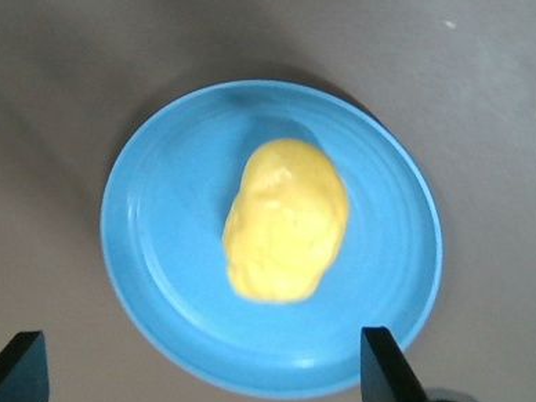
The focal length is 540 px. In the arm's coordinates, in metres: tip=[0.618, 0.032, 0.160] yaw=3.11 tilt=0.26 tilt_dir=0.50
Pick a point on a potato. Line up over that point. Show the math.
Potato: pixel (286, 218)
Going straight down, the gripper lands at: (265, 210)
Gap right in the picture ≈ 0.011 m
Gap up in the picture ≈ -0.005 m
Picture right, in the arm's axes = (cos(yaw), sin(yaw)) = (cos(3.11), sin(3.11)) = (-1.000, 0.032)
Picture up, in the arm's axes = (-sin(yaw), cos(yaw)) = (-0.032, -1.000)
Move = gap right × picture right + gap up × picture up = 0.011 × (-1.000, 0.032) + (-0.005) × (-0.032, -1.000) = (-0.011, 0.005) m
Target = tip + move = (0.618, 0.032) + (-0.011, 0.005) = (0.607, 0.037) m
Distance to move = √((-0.011)² + 0.005²) = 0.012 m
Already lined up (within 0.02 m)? 0.012 < 0.02, so yes
